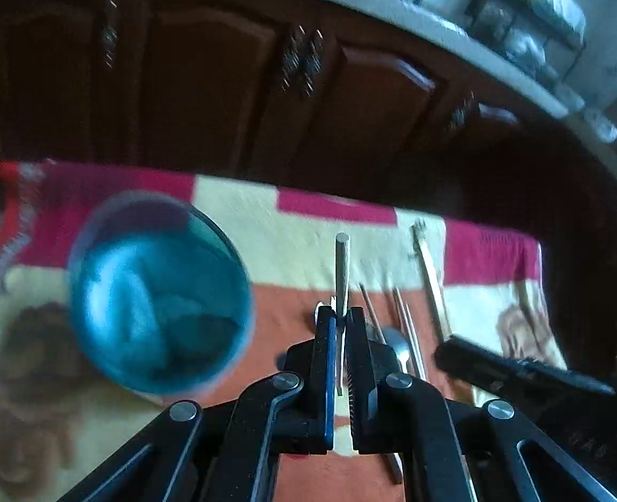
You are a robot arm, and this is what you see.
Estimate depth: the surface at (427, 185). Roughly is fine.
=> approx. 92 centimeters
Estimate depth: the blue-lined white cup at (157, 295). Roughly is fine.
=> approx. 23 centimeters
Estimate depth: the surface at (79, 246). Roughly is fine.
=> approx. 17 centimeters
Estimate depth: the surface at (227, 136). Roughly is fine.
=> approx. 73 centimeters
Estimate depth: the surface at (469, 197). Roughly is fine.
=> approx. 97 centimeters
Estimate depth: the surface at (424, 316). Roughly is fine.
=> approx. 40 centimeters
